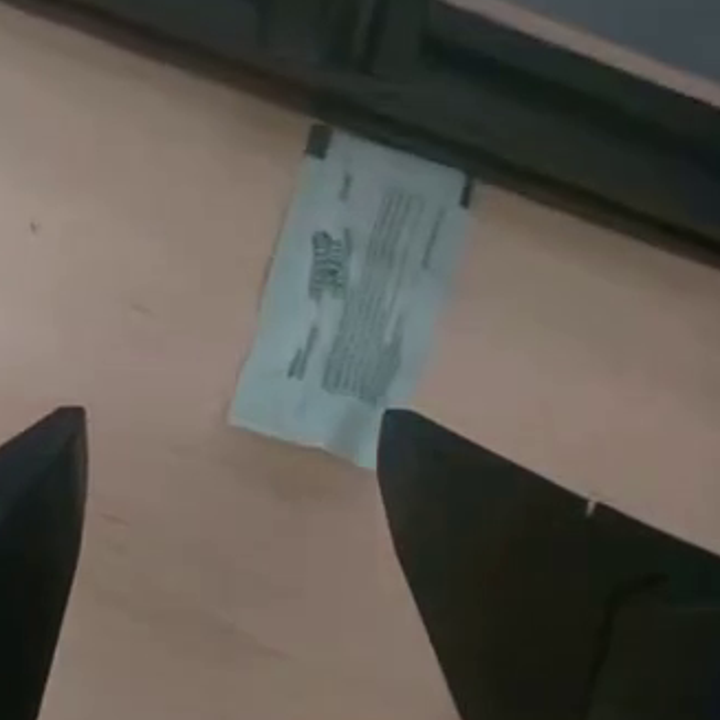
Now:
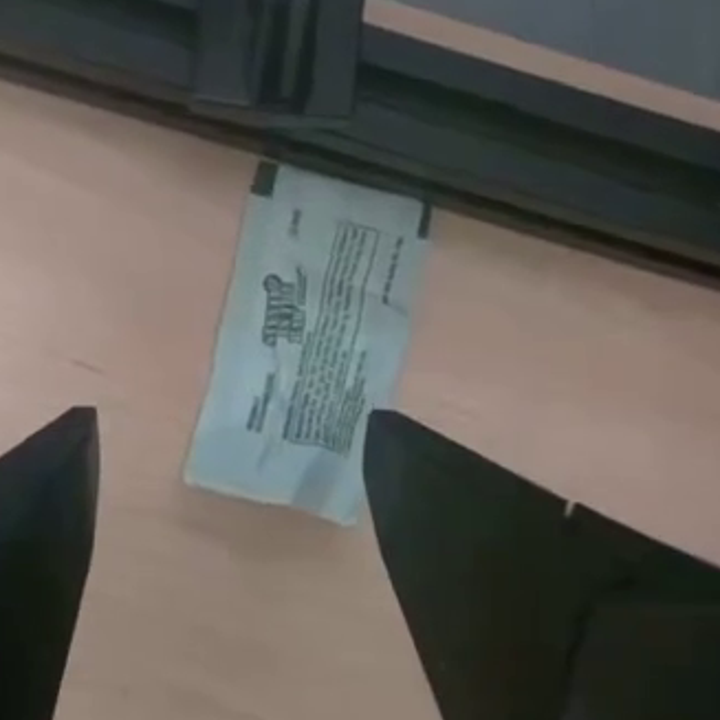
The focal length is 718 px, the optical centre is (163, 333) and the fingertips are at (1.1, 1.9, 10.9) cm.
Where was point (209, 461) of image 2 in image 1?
[251, 404]
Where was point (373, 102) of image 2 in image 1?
[432, 71]
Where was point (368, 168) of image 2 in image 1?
[419, 136]
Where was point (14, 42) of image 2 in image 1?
out of view
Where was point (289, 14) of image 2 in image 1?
out of view
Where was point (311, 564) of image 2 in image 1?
[341, 506]
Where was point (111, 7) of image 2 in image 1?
out of view
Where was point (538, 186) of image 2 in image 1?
[580, 162]
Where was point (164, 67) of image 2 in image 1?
[233, 23]
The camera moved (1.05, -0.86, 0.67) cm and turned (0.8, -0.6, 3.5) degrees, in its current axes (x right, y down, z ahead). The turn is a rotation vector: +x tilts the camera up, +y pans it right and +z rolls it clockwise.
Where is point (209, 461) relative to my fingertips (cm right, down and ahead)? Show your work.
Match in image 1: (251, 404)
Lens distortion: small
With the camera's turn undone = (251, 404) rotated by (-0.8, 0.6, -3.5) degrees = (263, 408)
Parallax in x = 263 − 209 = 54 px
Pixels from centre = 263 − 163 = 100 px
Depth = (focal length × move right − pixels from centre × move ahead) / parallax = (718 × 1.05 − 100 × 0.67) / 54 = (753.9 − 67) / 54 = 686.9 / 54 = 12.7 cm
Right of the camera = (x − centre x) × depth / focal length = (209 − 163) × 12.7 / 718 = 0.8 cm
Down from the camera = (y − centre y) × depth / focal length = (461 − 333) × 12.7 / 718 = 2.3 cm
Offset = (right, down, depth) − fingertips = (0.8, 2.3, 12.7) − (1.1, 1.9, 10.9) = (-0.3, 0.4, 1.8) cm
Is that point where the fingertips would close? no
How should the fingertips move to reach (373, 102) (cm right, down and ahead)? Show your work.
Match in image 1: (432, 71)
Lens distortion: small
With the camera's turn undone = (432, 71) rotated by (-0.8, 0.6, -3.5) degrees = (423, 65)
Parallax in x = 423 − 373 = 50 px
Pixels from centre = 423 − 163 = 260 px
Depth = (focal length × move right − pixels from centre × move ahead) / parallax = (718 × 1.05 − 260 × 0.67) / 50 = (753.9 − 174.2) / 50 = 579.7 / 50 = 11.6 cm
Right of the camera = (x − centre x) × depth / focal length = (373 − 163) × 11.6 / 718 = 3.4 cm
Down from the camera = (y − centre y) × depth / focal length = (102 − 333) × 11.6 / 718 = -3.7 cm
Offset = (right, down, depth) − fingertips = (3.4, -3.7, 11.6) − (1.1, 1.9, 10.9) = (2.3, -5.6, 0.7) cm
Is that point where the fingertips would close? no
